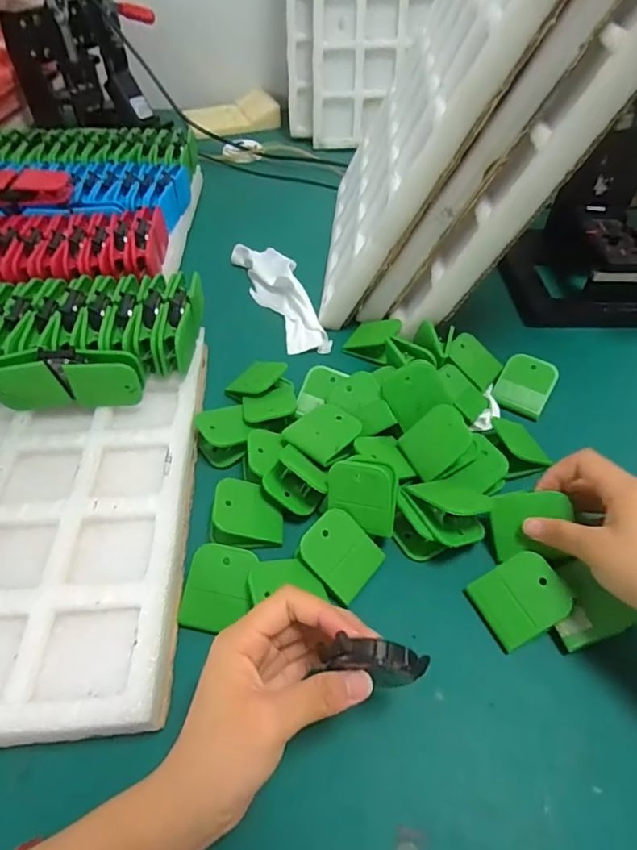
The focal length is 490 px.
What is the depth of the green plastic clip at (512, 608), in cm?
32.9
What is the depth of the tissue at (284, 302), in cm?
57.0
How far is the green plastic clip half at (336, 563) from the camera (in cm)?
35.0
